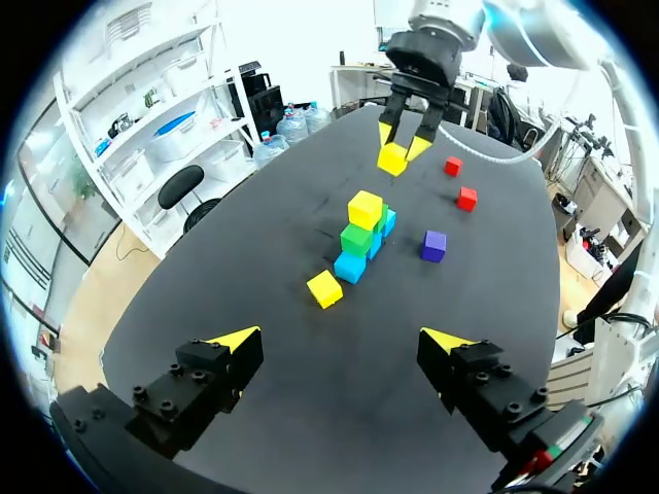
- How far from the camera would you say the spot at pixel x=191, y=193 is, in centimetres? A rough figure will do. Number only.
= 144
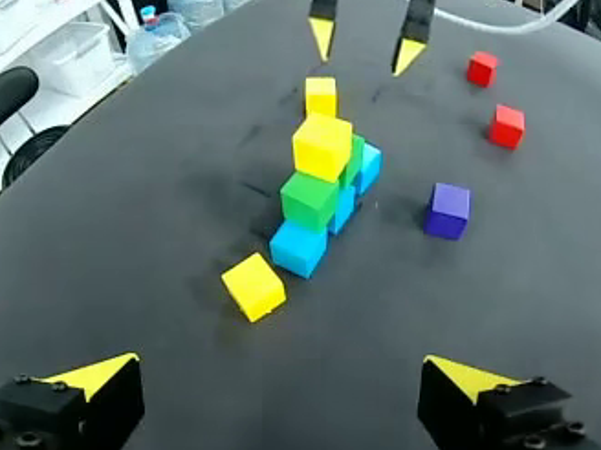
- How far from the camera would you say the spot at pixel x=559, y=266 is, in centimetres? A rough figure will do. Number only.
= 28
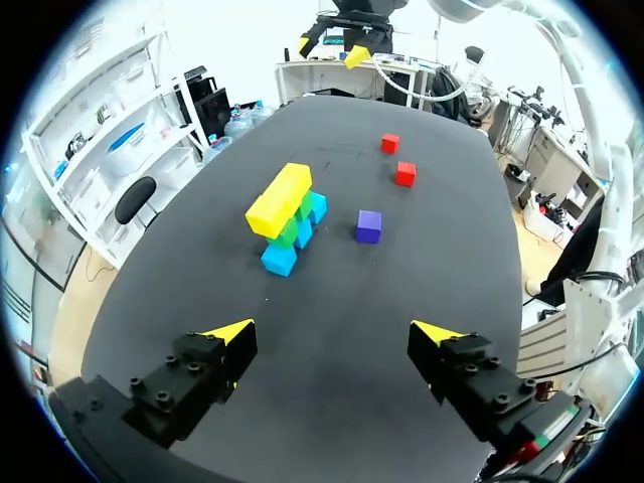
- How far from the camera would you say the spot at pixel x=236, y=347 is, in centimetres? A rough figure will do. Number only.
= 8
